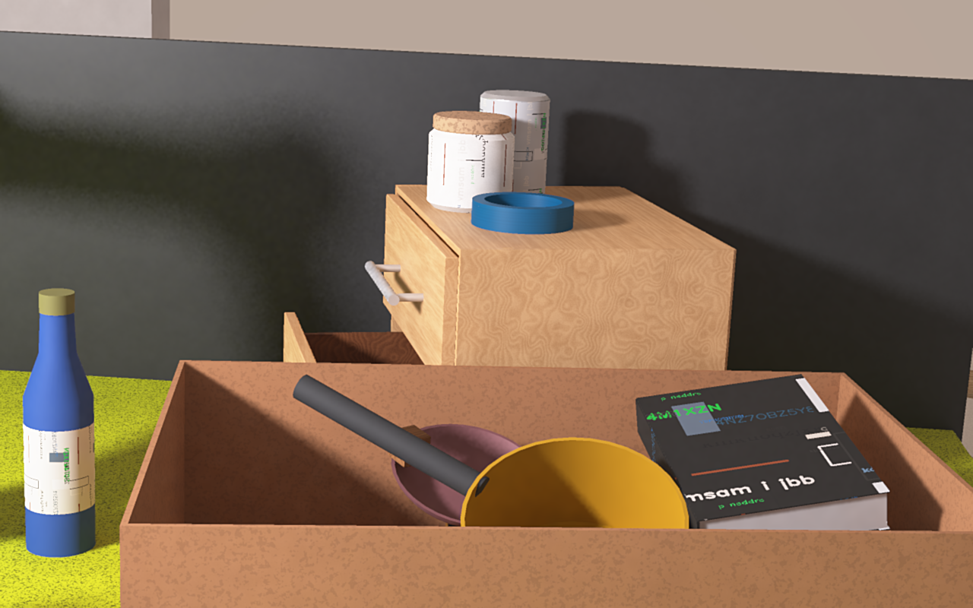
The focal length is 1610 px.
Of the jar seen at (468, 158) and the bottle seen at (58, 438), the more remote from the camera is the jar.
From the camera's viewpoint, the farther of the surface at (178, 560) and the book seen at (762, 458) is the book seen at (762, 458).
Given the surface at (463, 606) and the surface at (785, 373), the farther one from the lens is the surface at (785, 373).
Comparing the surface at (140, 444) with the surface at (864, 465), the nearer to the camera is the surface at (864, 465).
